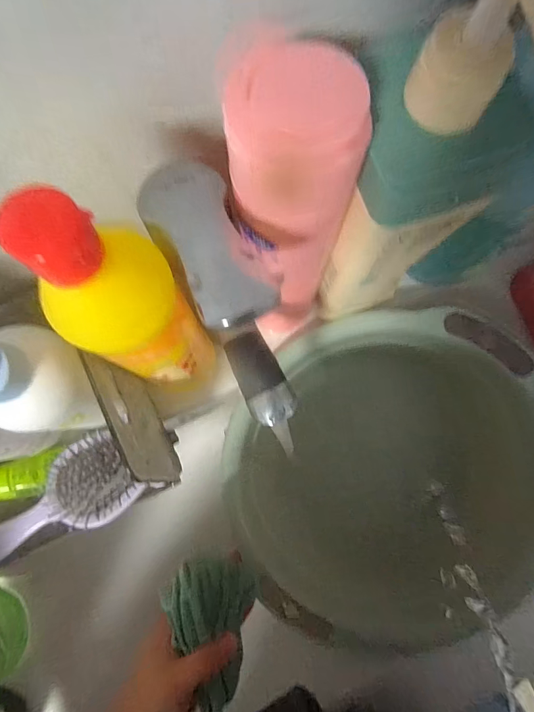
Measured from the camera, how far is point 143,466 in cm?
23.8

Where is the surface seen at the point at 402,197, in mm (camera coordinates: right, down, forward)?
(65, -74, 182)

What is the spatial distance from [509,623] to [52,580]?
441 millimetres

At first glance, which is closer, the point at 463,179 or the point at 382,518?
the point at 463,179

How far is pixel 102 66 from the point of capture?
36.9 cm

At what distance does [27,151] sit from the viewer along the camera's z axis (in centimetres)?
36.4

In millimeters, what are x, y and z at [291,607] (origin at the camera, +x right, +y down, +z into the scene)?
(23, 236, 326)

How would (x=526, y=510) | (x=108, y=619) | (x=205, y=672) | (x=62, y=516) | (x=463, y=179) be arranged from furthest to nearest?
(x=108, y=619) → (x=526, y=510) → (x=62, y=516) → (x=205, y=672) → (x=463, y=179)

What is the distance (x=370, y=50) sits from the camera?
184mm

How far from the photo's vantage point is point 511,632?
317 millimetres

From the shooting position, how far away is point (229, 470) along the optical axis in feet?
1.141

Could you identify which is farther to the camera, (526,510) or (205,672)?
(526,510)

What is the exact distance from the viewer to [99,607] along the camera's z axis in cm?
36.8

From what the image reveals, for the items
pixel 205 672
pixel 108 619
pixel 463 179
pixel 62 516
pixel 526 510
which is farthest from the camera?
pixel 108 619

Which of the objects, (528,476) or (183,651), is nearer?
(183,651)

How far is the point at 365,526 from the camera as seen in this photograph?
41.2cm

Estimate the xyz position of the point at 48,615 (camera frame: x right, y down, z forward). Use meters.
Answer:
(-0.210, 0.252, 0.339)

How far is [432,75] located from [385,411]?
337 millimetres

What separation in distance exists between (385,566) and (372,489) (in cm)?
8.3

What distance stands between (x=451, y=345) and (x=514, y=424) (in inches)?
3.72

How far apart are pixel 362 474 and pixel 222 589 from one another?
23.1 centimetres

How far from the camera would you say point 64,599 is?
0.354 m

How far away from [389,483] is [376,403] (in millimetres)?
95
